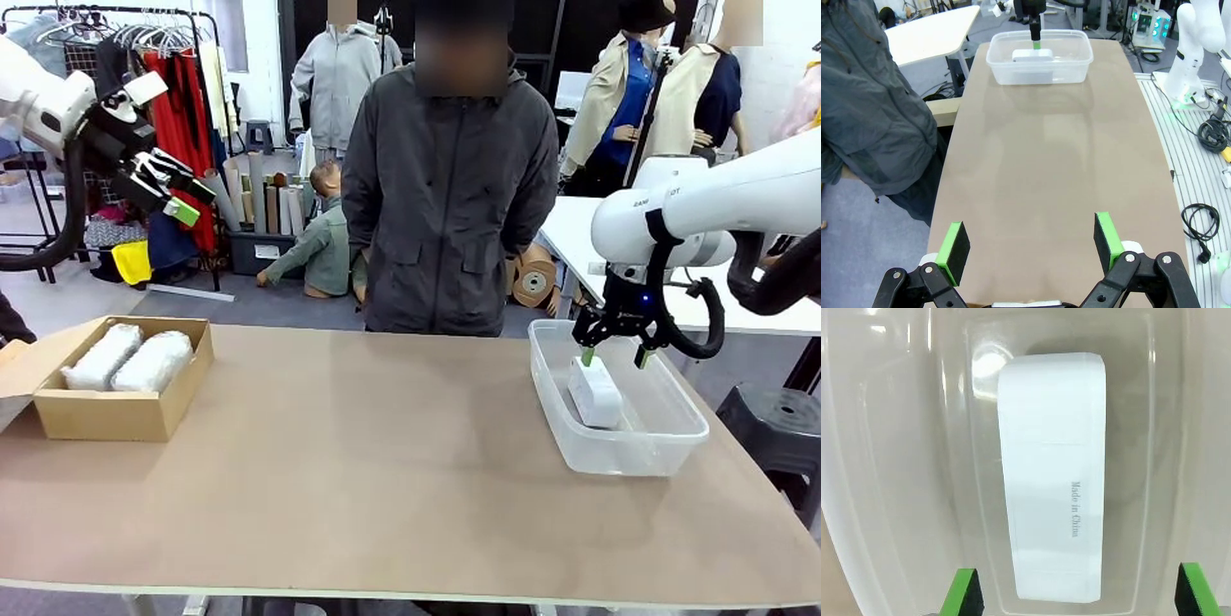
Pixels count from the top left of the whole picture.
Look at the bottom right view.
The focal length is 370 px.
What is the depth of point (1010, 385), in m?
0.151
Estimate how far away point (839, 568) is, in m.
0.289
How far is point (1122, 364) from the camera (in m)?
0.218
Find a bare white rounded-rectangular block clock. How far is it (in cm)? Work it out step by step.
Location: (1052, 474)
Endpoints: (1003, 478), (1104, 478)
Size in pixels = 1104 - 1003 = 101 px
Actual size: about 4.6 cm
Distance = focal length * actual size / size in pixels = 370 * 4.6 / 101 = 16.9 cm
